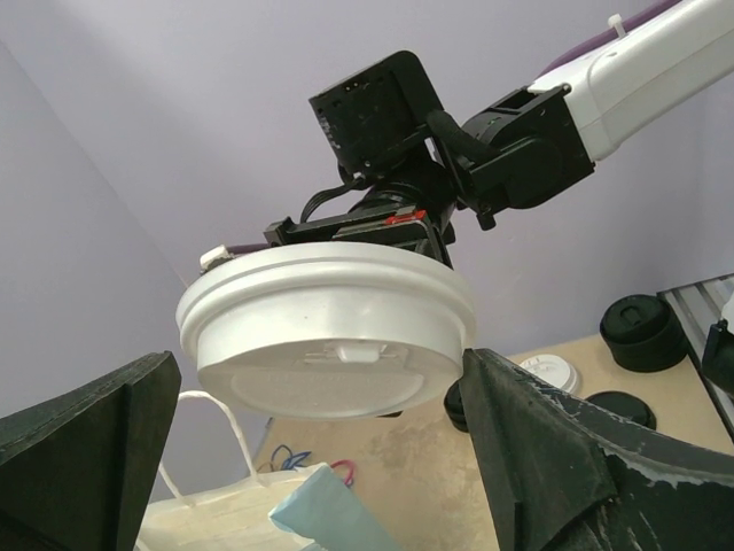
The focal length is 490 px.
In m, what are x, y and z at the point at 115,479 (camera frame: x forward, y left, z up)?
(0.105, 0.056, -0.045)

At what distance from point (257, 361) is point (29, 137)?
2.663 ft

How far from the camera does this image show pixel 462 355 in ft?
0.462

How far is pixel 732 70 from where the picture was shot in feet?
1.019

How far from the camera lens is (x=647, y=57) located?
0.980ft

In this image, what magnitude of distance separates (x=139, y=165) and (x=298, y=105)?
12.07 inches

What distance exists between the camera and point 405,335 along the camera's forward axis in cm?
12.1

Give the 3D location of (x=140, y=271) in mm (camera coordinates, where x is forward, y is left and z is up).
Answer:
(833, 392, 7)

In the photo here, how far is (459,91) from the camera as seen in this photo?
0.645 metres

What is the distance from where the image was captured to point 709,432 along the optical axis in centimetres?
53.6

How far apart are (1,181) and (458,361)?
77.2cm

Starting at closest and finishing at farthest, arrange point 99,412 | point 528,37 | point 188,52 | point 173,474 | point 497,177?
point 99,412 < point 497,177 < point 528,37 < point 188,52 < point 173,474

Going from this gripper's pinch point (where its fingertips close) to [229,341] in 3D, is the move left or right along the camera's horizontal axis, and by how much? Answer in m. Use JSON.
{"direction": "left", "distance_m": 0.020}

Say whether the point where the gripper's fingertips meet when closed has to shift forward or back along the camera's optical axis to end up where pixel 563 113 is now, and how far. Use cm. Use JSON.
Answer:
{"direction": "forward", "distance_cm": 14.9}

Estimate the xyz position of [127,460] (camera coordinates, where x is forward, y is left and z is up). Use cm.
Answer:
(11.1, 5.6, -4.3)

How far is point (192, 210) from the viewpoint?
82.7cm

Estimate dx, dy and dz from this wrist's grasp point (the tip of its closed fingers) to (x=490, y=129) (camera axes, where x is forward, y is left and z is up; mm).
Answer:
(162, -90, 117)

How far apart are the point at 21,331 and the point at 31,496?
0.684m

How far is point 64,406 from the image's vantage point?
95mm

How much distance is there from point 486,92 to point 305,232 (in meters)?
0.465

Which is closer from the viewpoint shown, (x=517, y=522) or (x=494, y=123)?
(x=517, y=522)

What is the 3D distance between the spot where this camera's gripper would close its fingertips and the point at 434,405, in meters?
0.671

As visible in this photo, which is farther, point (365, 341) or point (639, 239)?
point (639, 239)

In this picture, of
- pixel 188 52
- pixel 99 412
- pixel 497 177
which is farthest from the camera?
pixel 188 52

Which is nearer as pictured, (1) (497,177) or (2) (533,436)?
(2) (533,436)

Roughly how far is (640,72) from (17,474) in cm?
35.0

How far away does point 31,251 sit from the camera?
2.207 feet
